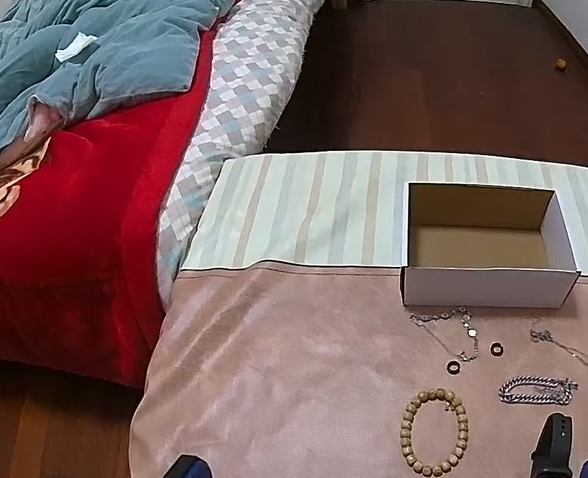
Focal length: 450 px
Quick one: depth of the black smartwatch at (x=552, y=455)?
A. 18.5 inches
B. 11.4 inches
B
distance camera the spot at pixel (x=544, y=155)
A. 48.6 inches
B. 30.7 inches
A
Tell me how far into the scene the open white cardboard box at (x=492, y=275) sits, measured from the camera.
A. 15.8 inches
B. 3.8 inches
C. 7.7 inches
A
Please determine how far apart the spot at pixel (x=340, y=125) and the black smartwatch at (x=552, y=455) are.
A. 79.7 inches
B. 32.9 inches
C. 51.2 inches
C
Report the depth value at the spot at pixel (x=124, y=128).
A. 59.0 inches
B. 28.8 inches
B
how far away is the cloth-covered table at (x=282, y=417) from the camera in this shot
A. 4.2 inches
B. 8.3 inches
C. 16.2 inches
C
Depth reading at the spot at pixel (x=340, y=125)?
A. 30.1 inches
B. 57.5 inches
B
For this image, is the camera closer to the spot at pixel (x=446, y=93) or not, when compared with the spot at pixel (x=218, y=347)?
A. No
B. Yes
A
